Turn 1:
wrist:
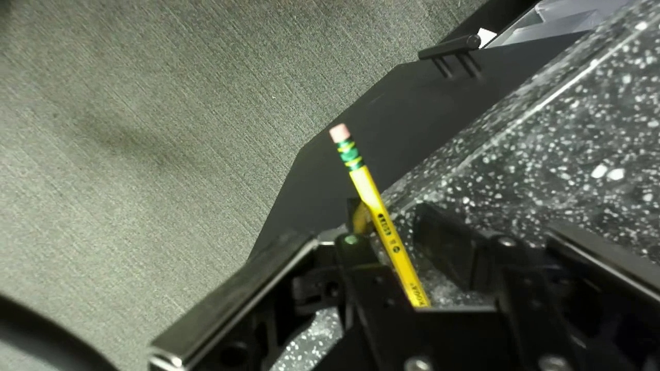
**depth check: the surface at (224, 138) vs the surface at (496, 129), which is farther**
surface at (224, 138)

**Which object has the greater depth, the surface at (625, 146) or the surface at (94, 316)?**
surface at (94, 316)

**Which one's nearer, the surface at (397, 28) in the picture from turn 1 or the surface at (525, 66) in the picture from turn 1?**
surface at (525, 66) in the picture from turn 1

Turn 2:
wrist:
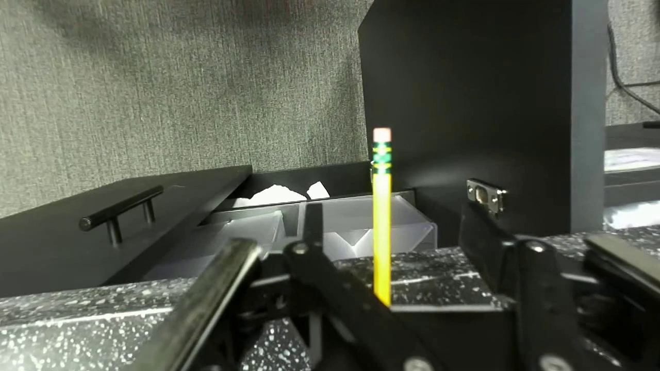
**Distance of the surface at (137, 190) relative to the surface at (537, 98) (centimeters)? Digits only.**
66

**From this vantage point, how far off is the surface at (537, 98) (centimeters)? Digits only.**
23

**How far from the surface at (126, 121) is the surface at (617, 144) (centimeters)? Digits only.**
105

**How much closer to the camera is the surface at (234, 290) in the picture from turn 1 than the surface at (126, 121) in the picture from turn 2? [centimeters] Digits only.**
89

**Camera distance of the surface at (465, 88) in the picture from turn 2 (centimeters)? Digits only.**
33

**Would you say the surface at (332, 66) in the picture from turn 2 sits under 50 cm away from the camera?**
No.

